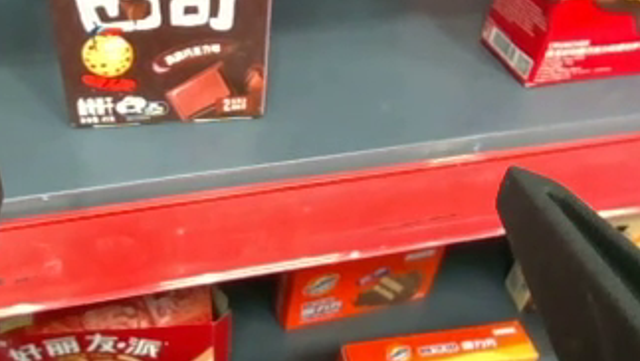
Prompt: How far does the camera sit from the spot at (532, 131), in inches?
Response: 12.5 inches

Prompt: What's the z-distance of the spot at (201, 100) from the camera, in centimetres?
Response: 28.9 centimetres

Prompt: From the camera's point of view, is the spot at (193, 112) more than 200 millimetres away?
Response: yes

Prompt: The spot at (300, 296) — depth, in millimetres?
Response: 668 millimetres

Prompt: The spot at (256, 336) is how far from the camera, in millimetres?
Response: 676 millimetres

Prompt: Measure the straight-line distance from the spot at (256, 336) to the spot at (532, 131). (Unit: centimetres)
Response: 43.7 centimetres

